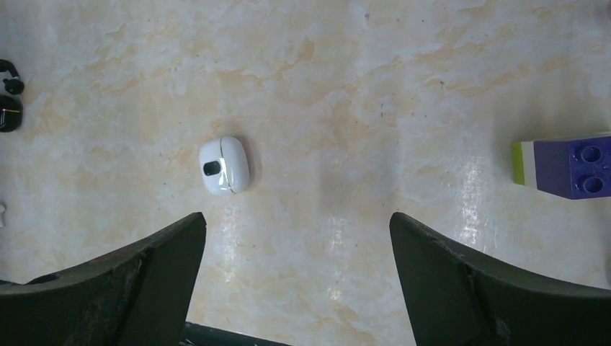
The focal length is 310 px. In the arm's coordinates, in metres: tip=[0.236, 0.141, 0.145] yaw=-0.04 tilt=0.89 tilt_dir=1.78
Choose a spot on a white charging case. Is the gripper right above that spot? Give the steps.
White charging case: pixel (223, 162)
Where the gripper would land: (343, 197)
Gap right in the image ≈ -0.104 m
Gap up in the image ≈ 0.030 m
Image right, in the arm's axes = (cos(yaw), sin(yaw)) = (cos(-0.04), sin(-0.04)) = (0.999, -0.040)
Image up, in the arm's axes = (-sin(yaw), cos(yaw)) = (0.040, 0.999)
Move = gap right * image right + gap up * image up = -0.104 * (0.999, -0.040) + 0.030 * (0.040, 0.999) = (-0.103, 0.034) m
Goal = tip + move = (0.236, 0.141) + (-0.103, 0.034) = (0.133, 0.175) m
Length of the move = sqrt((-0.103)^2 + 0.034^2) = 0.108 m
Lined up (within 0.02 m)? 0.108 >= 0.02, so no
